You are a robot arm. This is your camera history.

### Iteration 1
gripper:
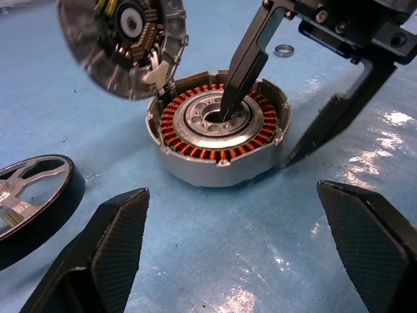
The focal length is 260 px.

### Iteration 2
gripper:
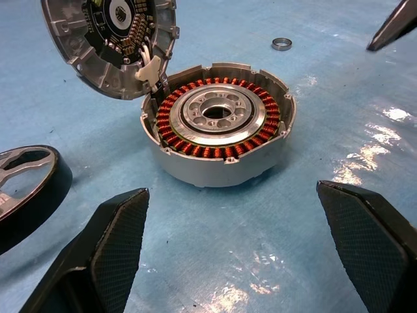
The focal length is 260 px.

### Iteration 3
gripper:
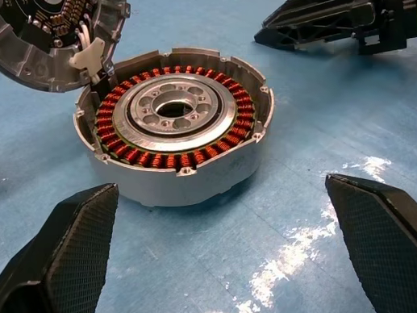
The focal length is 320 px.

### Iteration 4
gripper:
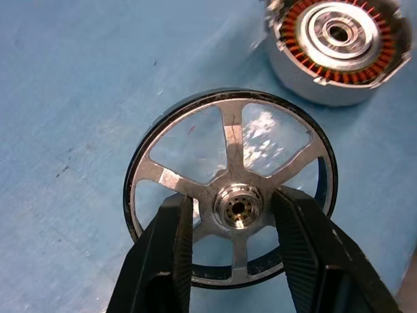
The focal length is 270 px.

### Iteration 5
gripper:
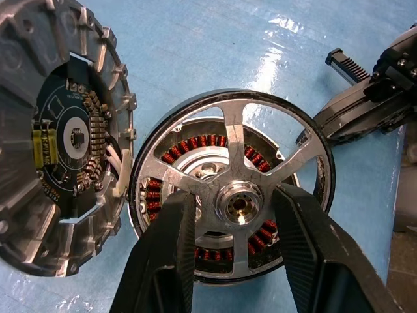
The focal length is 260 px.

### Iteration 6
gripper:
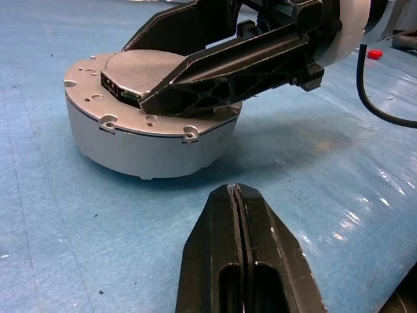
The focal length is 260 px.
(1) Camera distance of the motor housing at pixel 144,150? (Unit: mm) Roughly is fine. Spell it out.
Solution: One hundred eighteen millimetres
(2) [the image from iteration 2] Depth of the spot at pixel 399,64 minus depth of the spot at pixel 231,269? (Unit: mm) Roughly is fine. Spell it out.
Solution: One hundred ten millimetres
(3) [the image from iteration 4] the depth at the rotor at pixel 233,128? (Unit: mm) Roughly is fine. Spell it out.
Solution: Ninety-one millimetres
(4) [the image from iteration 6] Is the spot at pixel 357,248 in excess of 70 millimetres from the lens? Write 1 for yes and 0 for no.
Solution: 1
